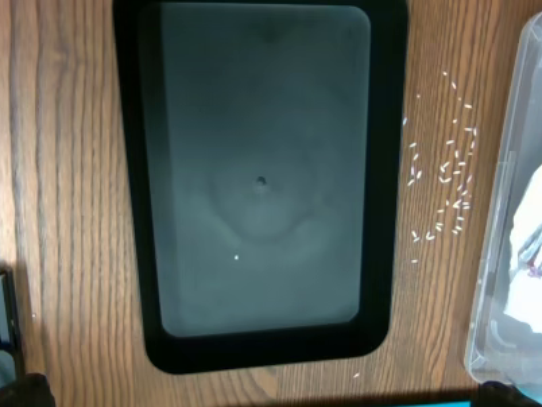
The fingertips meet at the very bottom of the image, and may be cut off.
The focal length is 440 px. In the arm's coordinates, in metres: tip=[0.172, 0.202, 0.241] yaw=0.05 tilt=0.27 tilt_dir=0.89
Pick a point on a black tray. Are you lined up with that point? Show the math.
Black tray: at (260, 81)
Going straight down, the gripper lands at: (204, 206)
Offset right in the picture: about 0.043 m
Offset up in the picture: about 0.090 m
Picture right, in the arm's axes = (cos(yaw), sin(yaw)) = (cos(0.05), sin(0.05)) = (0.999, 0.050)
Picture up, in the arm's axes = (-sin(yaw), cos(yaw)) = (-0.050, 0.999)
Move = offset right * picture right + offset up * picture up = 0.043 * (0.999, 0.050) + 0.090 * (-0.050, 0.999) = (0.038, 0.092) m
Target = tip + move = (0.172, 0.202) + (0.038, 0.092) = (0.210, 0.294) m
Length of the move = sqrt(0.038^2 + 0.092^2) = 0.100 m
Lined up (within 0.02 m)? 0.100 >= 0.02, so no
